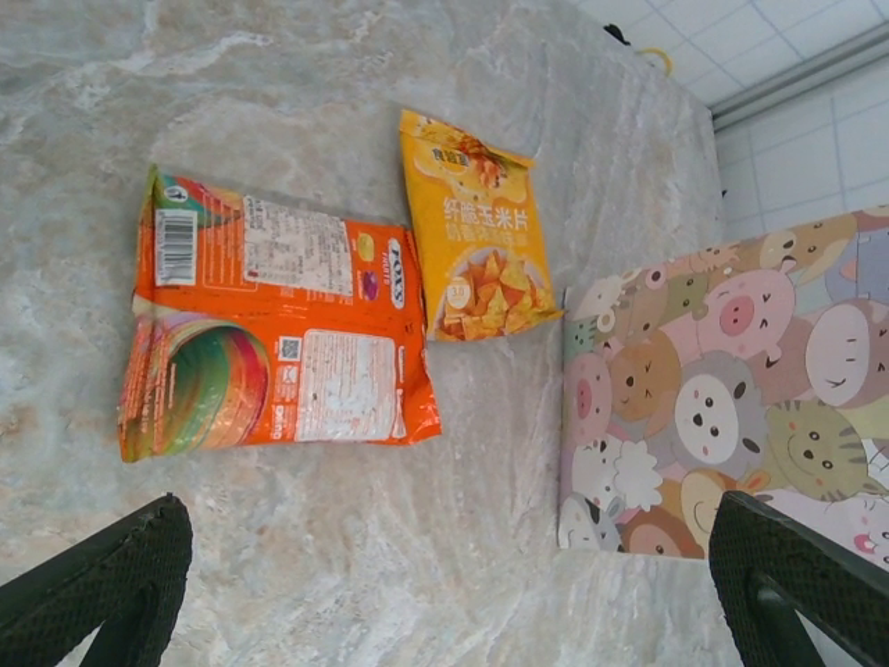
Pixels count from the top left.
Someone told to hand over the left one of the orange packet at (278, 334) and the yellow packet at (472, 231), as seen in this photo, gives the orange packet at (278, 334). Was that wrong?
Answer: no
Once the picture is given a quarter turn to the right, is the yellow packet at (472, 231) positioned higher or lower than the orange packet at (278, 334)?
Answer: lower
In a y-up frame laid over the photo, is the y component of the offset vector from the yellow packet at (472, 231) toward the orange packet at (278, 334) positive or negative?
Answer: negative
